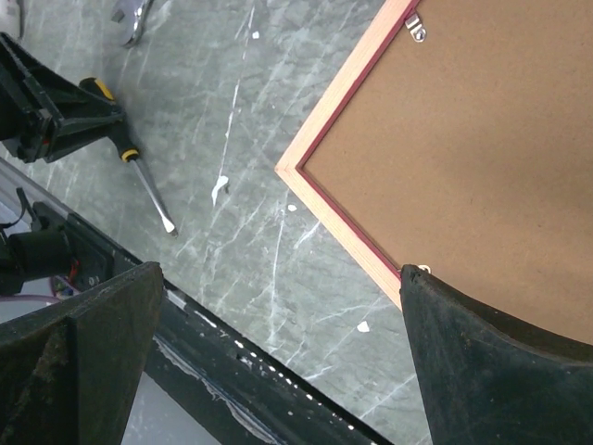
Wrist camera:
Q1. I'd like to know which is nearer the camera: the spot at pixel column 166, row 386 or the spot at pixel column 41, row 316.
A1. spot at pixel column 41, row 316

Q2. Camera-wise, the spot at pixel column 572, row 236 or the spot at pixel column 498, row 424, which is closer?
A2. spot at pixel column 498, row 424

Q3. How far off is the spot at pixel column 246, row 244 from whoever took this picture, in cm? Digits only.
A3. 35.7

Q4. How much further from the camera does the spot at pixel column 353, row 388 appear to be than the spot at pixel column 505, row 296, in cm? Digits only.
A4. 8.0

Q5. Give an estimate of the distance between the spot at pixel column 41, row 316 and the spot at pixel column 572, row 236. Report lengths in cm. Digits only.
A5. 23.5

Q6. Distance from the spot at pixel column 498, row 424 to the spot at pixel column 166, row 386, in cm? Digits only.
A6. 44.0

